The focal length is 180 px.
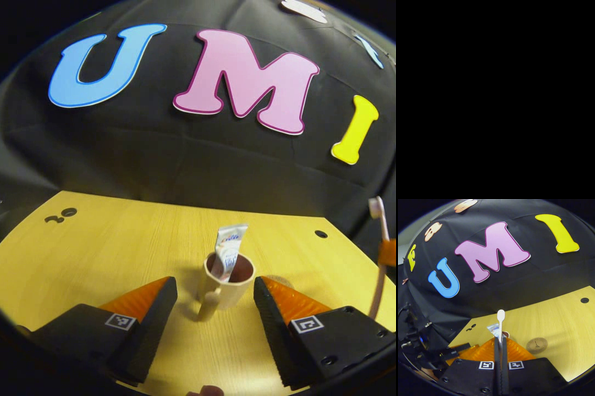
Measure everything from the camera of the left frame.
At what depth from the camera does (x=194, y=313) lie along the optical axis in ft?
0.753

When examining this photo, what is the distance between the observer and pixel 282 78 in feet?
1.029

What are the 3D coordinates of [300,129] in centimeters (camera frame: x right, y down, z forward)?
(28.2, -22.6, 39.9)

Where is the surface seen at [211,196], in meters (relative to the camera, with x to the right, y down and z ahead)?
(0.043, -0.005, 0.543)

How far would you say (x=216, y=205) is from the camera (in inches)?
22.15

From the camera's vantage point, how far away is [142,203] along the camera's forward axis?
53.9 centimetres

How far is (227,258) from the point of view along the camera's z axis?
22.2 cm

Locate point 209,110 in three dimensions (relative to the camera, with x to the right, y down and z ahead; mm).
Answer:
(21, -239, 375)

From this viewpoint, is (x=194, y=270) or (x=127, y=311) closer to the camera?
(x=127, y=311)

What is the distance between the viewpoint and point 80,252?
30.3cm

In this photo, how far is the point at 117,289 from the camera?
0.808ft

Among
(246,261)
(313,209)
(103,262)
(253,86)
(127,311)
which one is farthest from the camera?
(313,209)

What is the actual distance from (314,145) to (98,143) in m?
0.624

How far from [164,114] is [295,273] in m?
0.531

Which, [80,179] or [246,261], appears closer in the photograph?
[246,261]

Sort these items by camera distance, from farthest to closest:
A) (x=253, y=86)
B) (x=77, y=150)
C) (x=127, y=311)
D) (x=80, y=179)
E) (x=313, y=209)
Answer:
(x=313, y=209)
(x=80, y=179)
(x=77, y=150)
(x=253, y=86)
(x=127, y=311)

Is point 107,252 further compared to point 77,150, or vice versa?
point 77,150

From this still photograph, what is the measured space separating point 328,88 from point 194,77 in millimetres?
391

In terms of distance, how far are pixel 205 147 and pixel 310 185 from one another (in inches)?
15.06

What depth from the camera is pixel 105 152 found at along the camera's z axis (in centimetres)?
42.9

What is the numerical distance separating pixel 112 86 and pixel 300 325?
1.735ft

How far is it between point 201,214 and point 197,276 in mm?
253

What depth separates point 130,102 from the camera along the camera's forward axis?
0.348 metres
